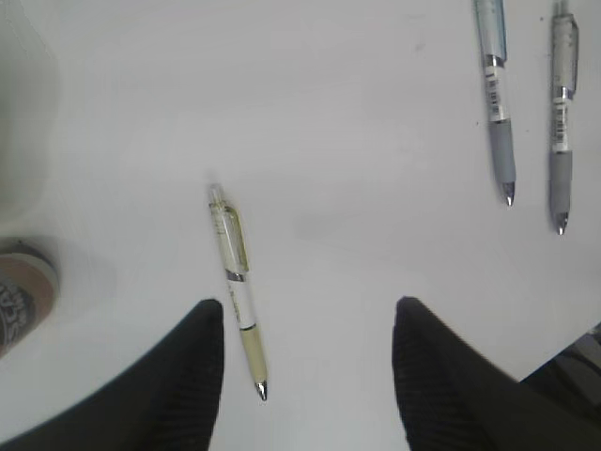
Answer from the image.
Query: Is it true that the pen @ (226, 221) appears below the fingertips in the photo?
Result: No.
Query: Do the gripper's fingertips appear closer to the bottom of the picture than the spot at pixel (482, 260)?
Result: Yes.
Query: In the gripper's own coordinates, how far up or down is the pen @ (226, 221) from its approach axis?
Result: Down by 3.7 cm.
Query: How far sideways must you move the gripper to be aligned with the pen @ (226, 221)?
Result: Left by 5.0 cm.
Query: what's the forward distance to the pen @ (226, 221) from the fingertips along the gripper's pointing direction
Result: Roughly 16.5 cm.
